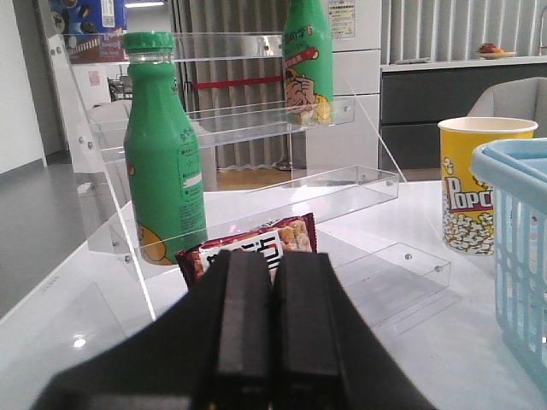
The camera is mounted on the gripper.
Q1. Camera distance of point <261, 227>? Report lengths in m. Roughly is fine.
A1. approx. 0.40 metres

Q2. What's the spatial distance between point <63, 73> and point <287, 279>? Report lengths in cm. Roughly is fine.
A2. approx. 44 centimetres

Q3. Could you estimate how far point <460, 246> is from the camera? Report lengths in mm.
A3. approx. 593 millimetres

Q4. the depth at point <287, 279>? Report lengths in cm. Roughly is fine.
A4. approx. 10 centimetres

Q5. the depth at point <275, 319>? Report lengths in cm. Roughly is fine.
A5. approx. 9 centimetres

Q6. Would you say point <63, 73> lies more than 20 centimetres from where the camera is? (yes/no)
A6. yes

